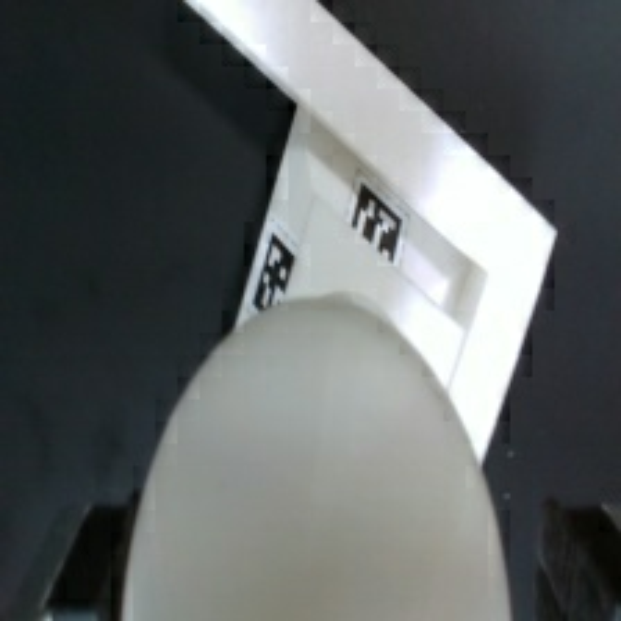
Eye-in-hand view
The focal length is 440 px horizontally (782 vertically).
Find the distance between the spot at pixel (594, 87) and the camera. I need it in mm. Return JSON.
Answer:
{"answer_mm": 197}
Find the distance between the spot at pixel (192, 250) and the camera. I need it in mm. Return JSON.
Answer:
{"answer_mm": 202}
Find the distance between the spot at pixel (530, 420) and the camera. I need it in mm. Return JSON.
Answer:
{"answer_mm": 211}
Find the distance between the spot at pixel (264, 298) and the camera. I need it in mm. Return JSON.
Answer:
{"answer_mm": 189}
